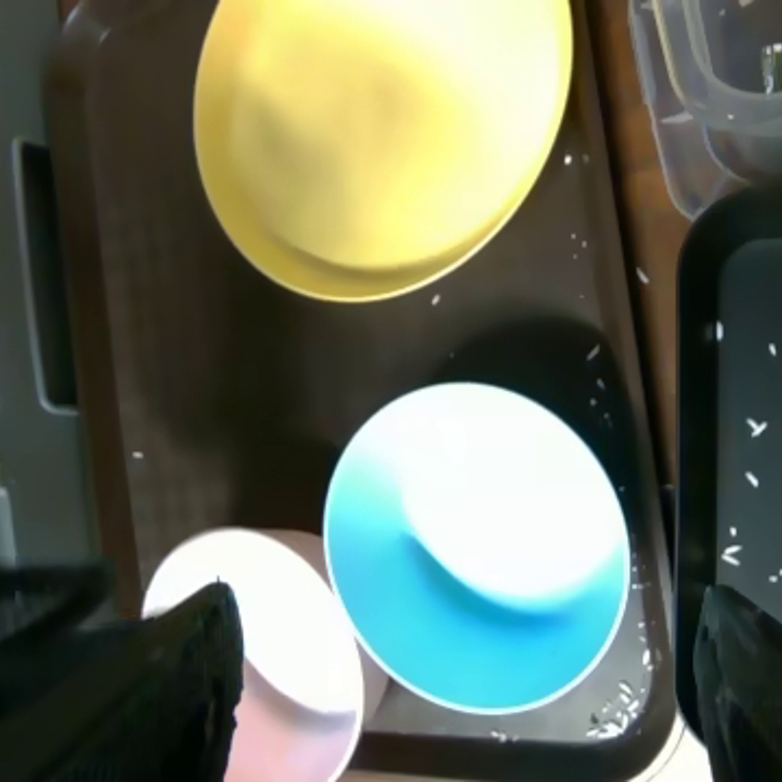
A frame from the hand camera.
Only counting the approach direction, the blue bowl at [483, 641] is forward of the fingertip plane by 0.146 meters.
